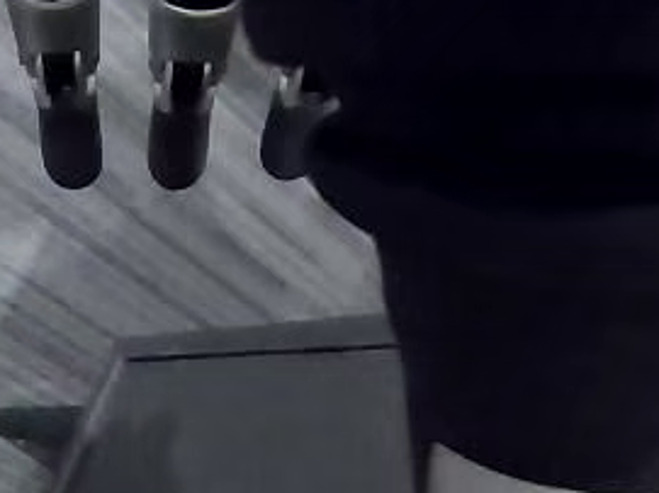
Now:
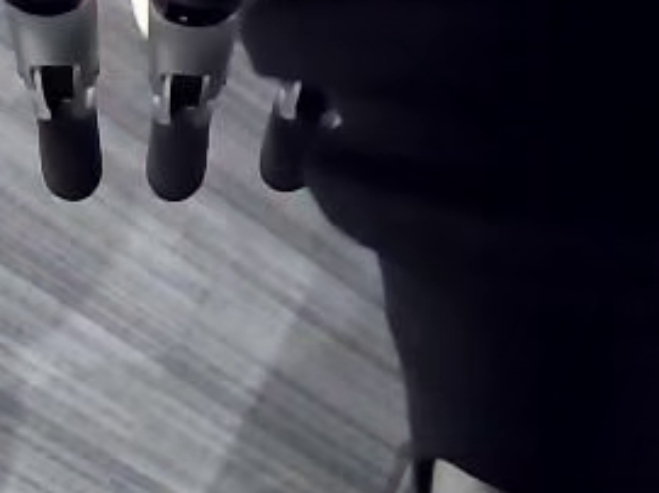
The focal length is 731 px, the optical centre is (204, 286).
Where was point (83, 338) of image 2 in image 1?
out of view
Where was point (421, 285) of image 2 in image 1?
on the gripper
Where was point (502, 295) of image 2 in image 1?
on the gripper
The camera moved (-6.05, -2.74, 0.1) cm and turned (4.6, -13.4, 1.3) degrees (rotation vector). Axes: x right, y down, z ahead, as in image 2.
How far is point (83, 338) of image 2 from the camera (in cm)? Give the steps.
Same point in image 1: out of view, so can't triangulate
Depth by eye ≈ 60.5 cm
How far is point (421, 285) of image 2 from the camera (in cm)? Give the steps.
Same point in image 1: it moves with the camera, so can't triangulate
Depth by eye ≈ 5.7 cm
